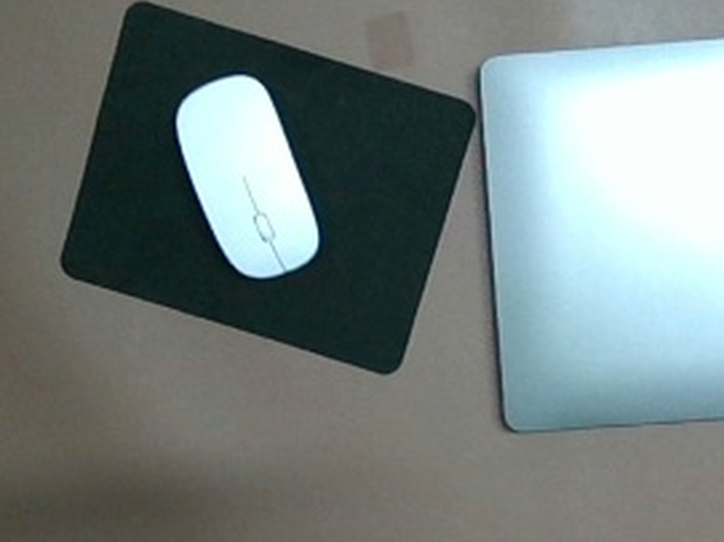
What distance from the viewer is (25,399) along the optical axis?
63.0 cm

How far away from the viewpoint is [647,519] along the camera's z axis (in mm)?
582

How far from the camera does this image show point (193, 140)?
593 mm

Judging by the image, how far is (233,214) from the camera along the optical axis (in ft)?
1.931

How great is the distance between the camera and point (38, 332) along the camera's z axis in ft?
2.062

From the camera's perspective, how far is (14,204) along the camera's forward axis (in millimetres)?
629

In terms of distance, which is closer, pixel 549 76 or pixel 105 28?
pixel 549 76

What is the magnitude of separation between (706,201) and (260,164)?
24.8cm

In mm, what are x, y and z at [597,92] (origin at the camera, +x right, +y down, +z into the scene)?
(131, -98, 578)

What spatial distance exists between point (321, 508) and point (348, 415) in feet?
0.192

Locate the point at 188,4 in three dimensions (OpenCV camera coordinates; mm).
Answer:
(-95, -148, 613)

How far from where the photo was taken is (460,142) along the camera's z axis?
1.947 ft

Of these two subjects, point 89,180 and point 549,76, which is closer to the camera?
point 549,76

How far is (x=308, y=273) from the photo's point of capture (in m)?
0.606

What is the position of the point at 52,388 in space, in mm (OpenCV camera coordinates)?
(-182, 71, 628)

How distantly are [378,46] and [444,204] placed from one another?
0.311 feet

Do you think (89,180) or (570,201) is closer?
(570,201)

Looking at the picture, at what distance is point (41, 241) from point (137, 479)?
0.490 ft

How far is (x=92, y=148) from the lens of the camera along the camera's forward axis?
0.621 metres

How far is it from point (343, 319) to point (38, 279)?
0.590ft

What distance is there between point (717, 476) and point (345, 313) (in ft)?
0.774
